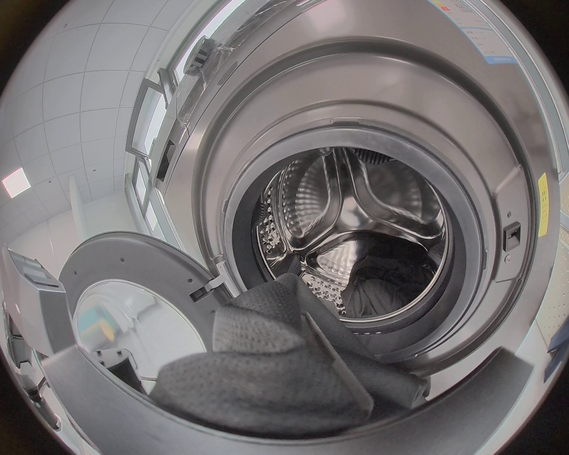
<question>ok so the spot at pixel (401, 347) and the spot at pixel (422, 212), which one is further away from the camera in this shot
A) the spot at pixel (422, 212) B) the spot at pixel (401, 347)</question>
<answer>A) the spot at pixel (422, 212)</answer>
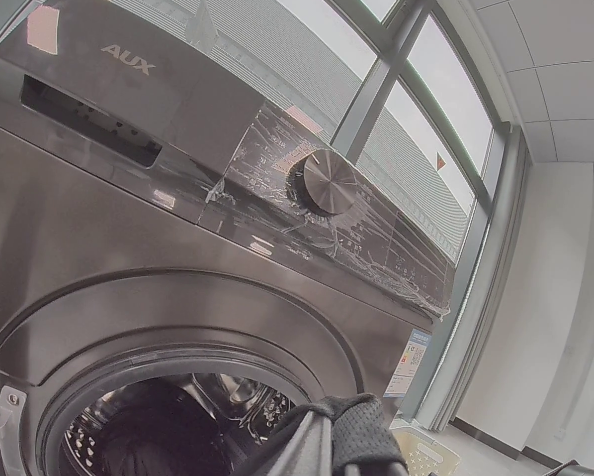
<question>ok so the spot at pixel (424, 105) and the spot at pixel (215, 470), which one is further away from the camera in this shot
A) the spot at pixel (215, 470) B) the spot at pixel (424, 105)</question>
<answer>B) the spot at pixel (424, 105)</answer>
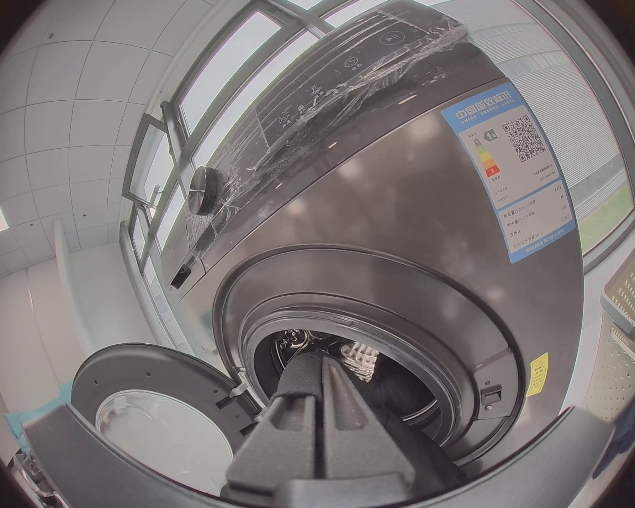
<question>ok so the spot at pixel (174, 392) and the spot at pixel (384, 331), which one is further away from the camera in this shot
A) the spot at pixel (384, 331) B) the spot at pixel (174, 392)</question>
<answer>B) the spot at pixel (174, 392)</answer>
